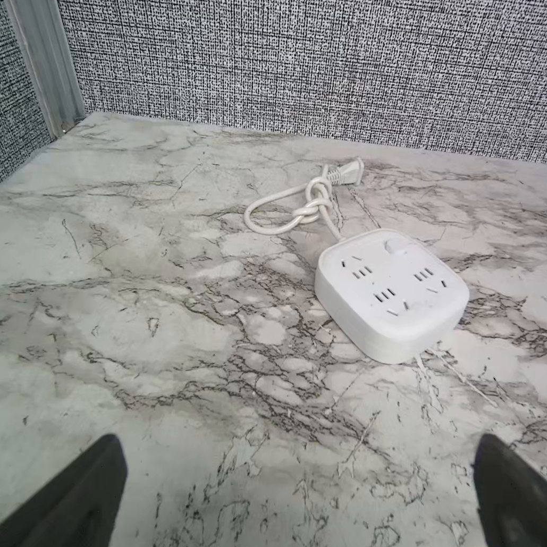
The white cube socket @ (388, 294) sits 18 cm from the gripper's fingertips.
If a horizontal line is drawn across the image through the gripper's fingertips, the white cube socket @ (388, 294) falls above it.
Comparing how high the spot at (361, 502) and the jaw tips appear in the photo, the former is lower.
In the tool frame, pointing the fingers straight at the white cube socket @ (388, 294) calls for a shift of 7 cm to the right and 5 cm down.
